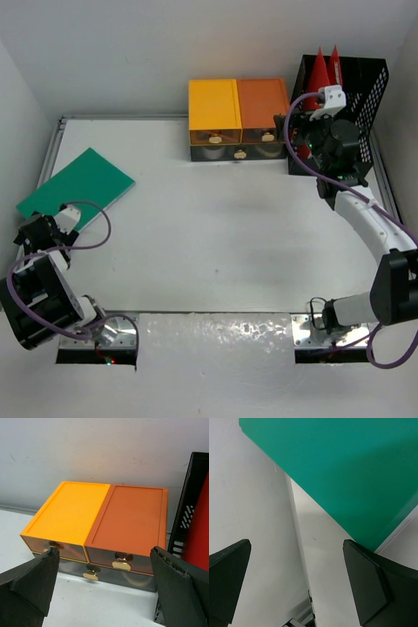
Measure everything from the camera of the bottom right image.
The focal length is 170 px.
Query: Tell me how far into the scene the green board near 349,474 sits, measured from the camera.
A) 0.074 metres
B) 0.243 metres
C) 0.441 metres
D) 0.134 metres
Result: D)
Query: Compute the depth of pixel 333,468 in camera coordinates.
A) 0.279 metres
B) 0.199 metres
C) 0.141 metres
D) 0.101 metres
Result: C)
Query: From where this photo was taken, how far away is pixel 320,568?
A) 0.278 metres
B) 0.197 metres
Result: B)
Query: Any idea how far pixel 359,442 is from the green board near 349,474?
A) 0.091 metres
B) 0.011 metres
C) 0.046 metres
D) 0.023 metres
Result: D)
